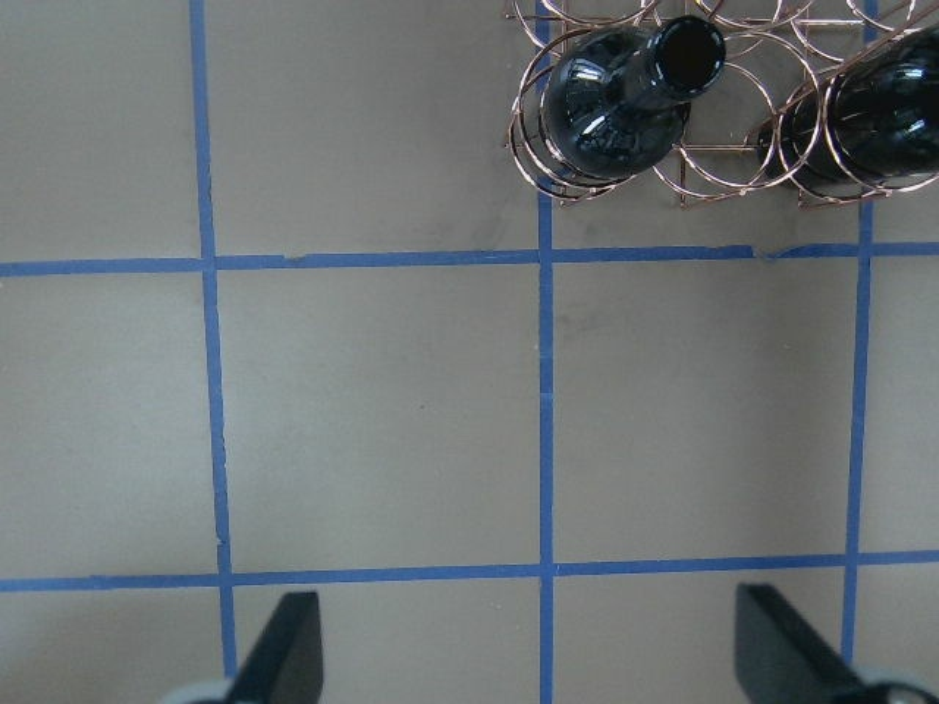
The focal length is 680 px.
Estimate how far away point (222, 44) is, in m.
0.479
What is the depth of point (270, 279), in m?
0.496
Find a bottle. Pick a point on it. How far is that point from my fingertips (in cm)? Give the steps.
Where the fingertips would meet: pixel (522, 597), depth ≈ 16.0 cm
Bottle: pixel (621, 88), depth ≈ 29.5 cm
Ahead = object depth - fingertip depth = 29.5 - 16.0 = 13.5 cm
Right of the fingertips ≈ 5.3 cm
Down from the fingertips ≈ -17.2 cm
Total distance = √(ahead² + right² + down²) = √(13.5² + 5.3² + (-17.2)²) = 22.5 cm
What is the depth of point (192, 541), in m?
0.516
